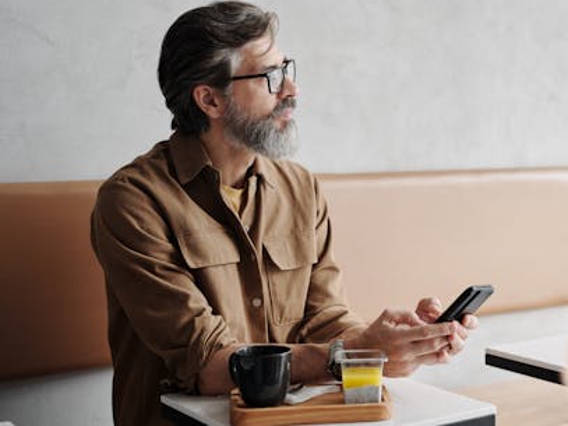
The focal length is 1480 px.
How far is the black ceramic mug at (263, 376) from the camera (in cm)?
195.5
